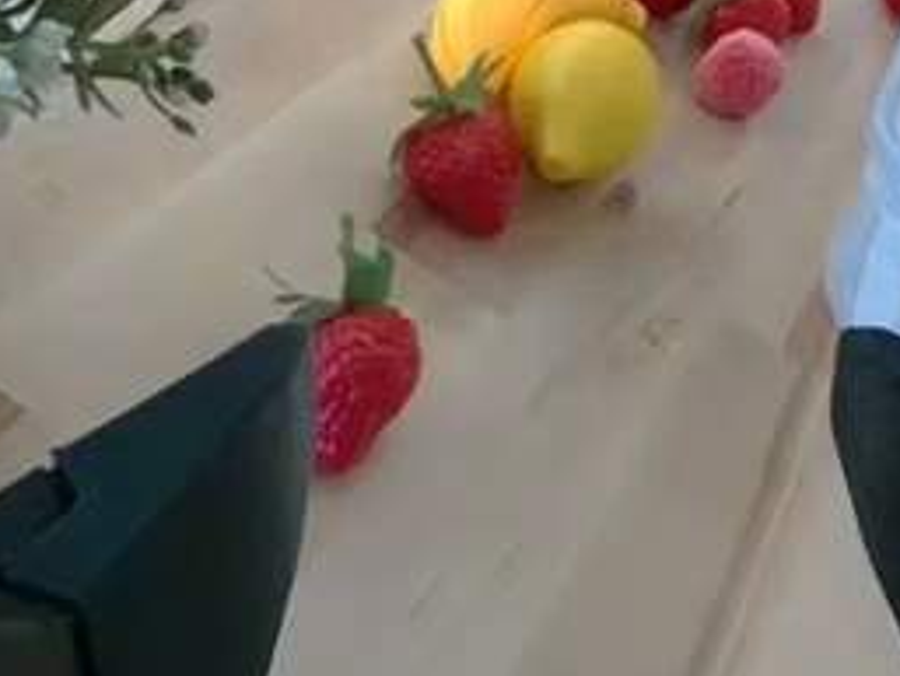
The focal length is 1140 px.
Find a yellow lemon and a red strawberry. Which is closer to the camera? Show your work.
Yellow lemon: pixel (586, 89), depth ≈ 30.8 cm
Red strawberry: pixel (376, 394), depth ≈ 22.9 cm
Compare the depths: 22.9 < 30.8
Closer: red strawberry
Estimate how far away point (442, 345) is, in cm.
25.1
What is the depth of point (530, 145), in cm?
30.4
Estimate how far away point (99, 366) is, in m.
0.227
